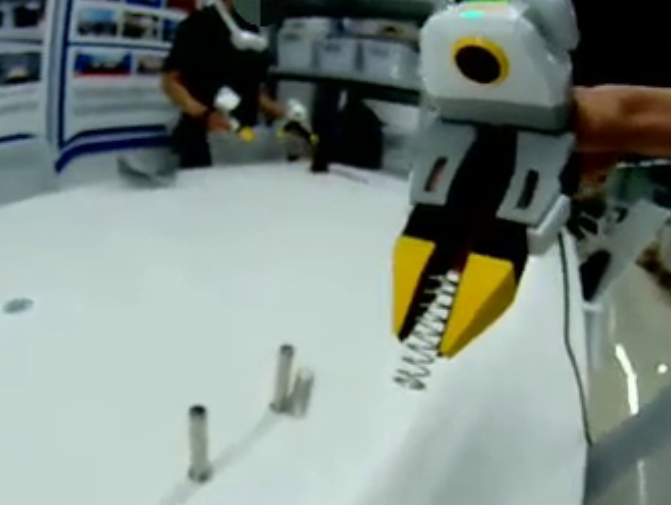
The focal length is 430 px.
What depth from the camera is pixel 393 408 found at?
0.355m

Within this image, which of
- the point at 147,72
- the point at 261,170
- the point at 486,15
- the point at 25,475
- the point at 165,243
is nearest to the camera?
the point at 486,15

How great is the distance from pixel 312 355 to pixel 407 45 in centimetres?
245.5

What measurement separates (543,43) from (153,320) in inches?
16.59

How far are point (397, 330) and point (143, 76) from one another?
102.33 inches

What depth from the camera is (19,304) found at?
1.330 feet

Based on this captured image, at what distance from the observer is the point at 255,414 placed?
12.44 inches

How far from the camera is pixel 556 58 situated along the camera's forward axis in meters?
0.177

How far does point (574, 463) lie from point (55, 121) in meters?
2.427

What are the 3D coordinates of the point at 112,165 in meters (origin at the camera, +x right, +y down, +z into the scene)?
(-1.267, -0.563, 2.265)

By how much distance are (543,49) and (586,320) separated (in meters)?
0.975

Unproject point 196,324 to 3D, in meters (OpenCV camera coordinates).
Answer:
(-0.146, 0.073, 0.432)

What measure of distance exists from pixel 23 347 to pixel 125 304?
0.134 meters

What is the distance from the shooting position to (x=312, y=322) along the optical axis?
47.6cm

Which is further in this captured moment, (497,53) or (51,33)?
(51,33)

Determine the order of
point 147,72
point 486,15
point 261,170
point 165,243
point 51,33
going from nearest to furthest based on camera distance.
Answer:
point 486,15 < point 165,243 < point 261,170 < point 51,33 < point 147,72

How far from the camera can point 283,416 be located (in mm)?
320

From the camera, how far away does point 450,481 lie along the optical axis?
0.279m

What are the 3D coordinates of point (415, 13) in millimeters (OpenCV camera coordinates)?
(522, -1501, 2358)

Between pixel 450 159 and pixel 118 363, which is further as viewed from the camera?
pixel 118 363

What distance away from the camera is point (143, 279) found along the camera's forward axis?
51.2 centimetres

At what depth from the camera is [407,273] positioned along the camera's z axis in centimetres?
19.6
